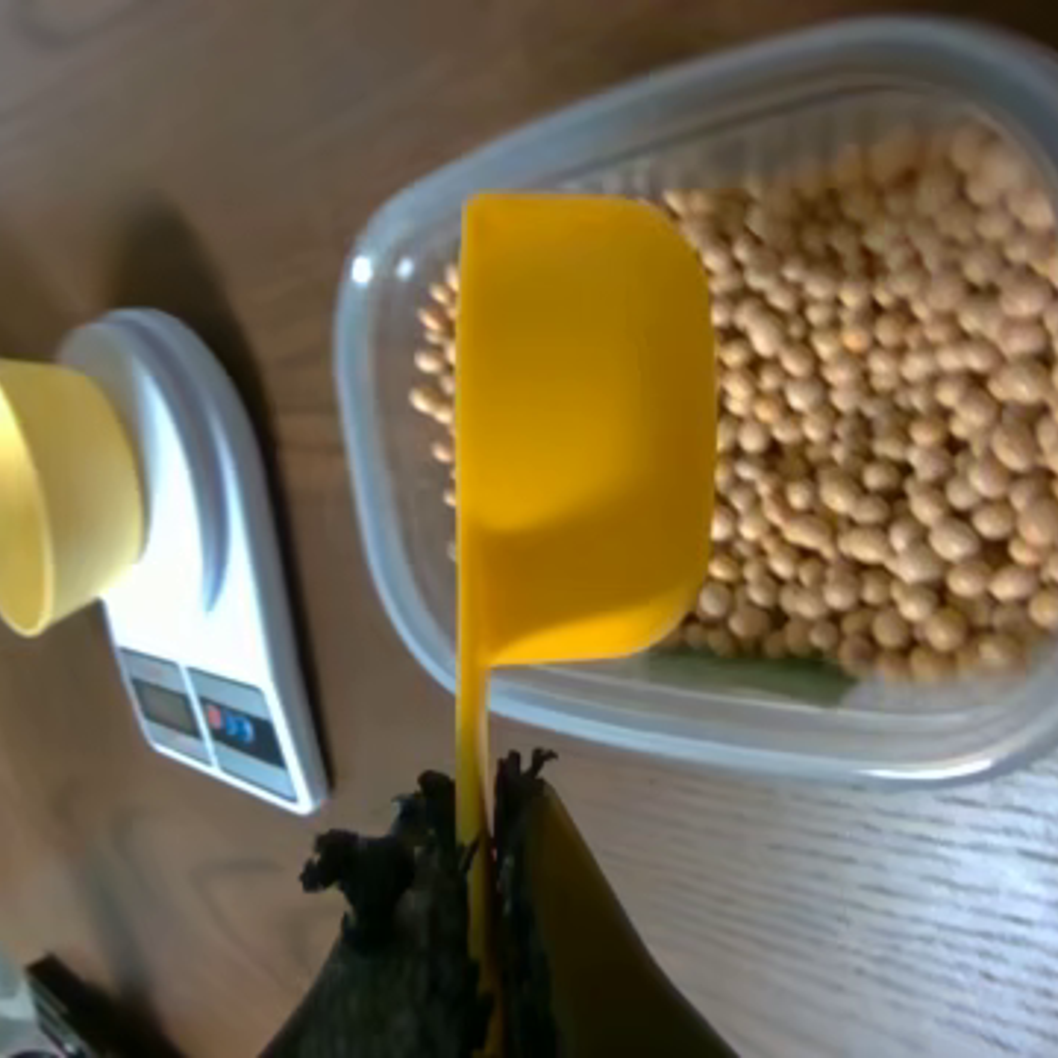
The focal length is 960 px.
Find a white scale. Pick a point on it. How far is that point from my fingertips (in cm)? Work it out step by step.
Where the fingertips would meet: pixel (450, 874), depth ≈ 9.5 cm
White scale: pixel (198, 606), depth ≈ 39.6 cm
Forward = object depth − fingertip depth = 39.6 − 9.5 = 30.1 cm
Right of the fingertips ≈ -10.5 cm
Down from the fingertips ≈ 0.0 cm
Straight-line distance = √(forward² + right² + down²) = √(30.1² + (-10.5)² + 0.0²) = 31.9 cm
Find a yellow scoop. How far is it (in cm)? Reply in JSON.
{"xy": [562, 465], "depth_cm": 10.5}
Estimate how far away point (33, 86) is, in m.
0.48
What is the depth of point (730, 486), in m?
0.19
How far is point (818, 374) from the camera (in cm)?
17.7
